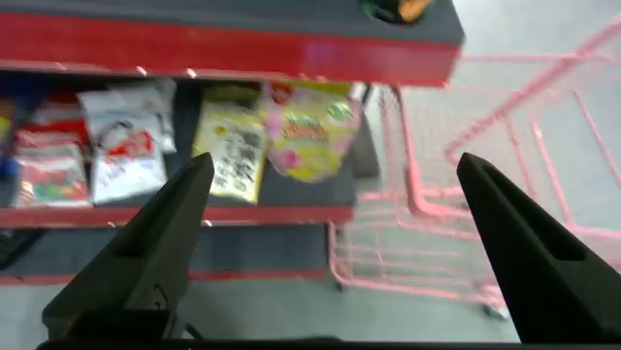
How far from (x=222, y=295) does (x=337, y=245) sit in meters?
0.404

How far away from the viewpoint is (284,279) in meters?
1.066

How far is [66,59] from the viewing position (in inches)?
10.27

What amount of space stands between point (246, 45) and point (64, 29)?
14.0 centimetres

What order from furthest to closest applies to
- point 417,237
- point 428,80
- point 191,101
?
point 417,237 > point 191,101 > point 428,80

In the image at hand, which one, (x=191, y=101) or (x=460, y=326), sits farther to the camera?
(x=460, y=326)

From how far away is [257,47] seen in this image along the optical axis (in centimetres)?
26.8

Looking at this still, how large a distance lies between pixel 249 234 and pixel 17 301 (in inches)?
27.76

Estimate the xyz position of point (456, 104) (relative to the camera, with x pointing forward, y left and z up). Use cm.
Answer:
(154.0, -72.5, 35.4)

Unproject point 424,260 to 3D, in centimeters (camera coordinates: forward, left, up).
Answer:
(112.9, -41.6, -29.5)

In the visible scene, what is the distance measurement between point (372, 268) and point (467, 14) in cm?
170.7

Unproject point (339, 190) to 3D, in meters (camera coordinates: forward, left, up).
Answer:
(0.669, -0.066, -0.027)

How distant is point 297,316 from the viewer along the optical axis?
3.404 feet

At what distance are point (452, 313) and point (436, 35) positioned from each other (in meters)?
1.072

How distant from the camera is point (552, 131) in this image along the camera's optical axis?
1.502m

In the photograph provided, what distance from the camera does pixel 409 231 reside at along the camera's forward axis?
1162 mm

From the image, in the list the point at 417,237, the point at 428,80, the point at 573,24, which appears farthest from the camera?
the point at 573,24

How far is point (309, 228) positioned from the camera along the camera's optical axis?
3.406 feet

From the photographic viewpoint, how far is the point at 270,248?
1003 millimetres

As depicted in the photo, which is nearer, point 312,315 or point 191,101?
point 191,101

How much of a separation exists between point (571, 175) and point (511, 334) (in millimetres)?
805

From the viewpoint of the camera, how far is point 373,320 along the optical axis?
1052 millimetres

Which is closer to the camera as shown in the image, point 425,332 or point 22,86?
point 22,86
